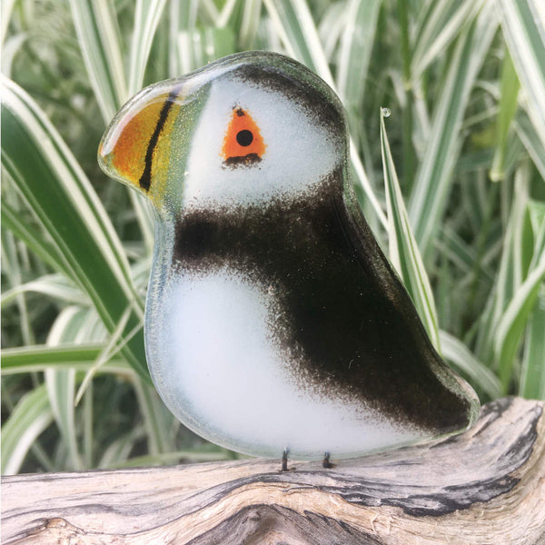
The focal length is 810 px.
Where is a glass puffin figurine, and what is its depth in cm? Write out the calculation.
Location: (272, 270)
Opposite edges: (182, 77), (360, 451)
Apparent span = sqrt((360 - 182)^2 + (451 - 77)^2) = 414 px
Physical span ≈ 8.9 cm
Distance = focal length * physical span / apparent span = 810 * 8.9 / 414 = 17.4 cm
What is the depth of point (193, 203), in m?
0.171
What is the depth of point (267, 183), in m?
0.170
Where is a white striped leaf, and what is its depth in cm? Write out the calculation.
Location: (406, 244)
Opposite edges: (381, 113), (439, 350)
Apparent span = sqrt((439 - 381)^2 + (350 - 113)^2) = 244 px
Physical span ≈ 6.5 cm
Distance = focal length * physical span / apparent span = 810 * 6.5 / 244 = 21.6 cm
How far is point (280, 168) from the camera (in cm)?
16.9
